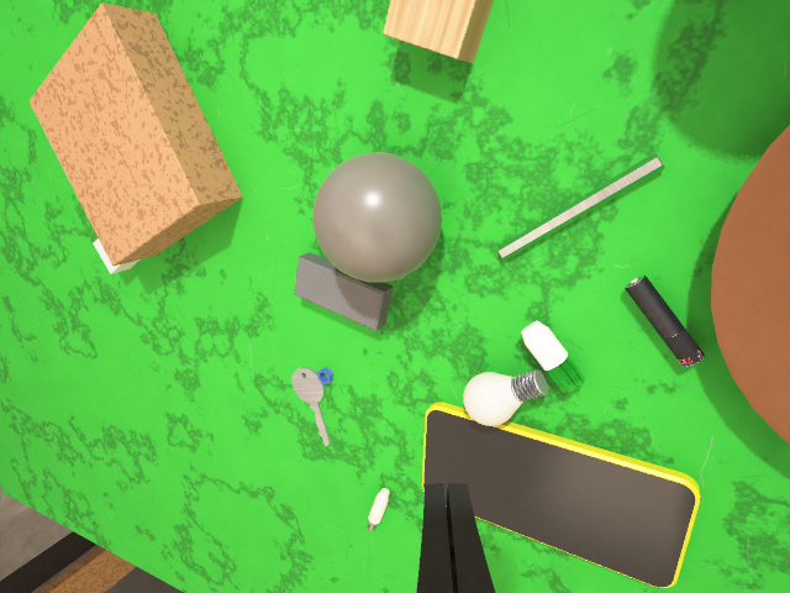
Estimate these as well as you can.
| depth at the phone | 27.7cm |
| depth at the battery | 22.5cm |
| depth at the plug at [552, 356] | 25.2cm |
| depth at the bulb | 26.0cm |
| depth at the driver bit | 23.0cm |
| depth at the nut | 34.7cm |
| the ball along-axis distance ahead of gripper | 12.6cm |
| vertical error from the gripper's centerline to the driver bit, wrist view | up: 2.3cm |
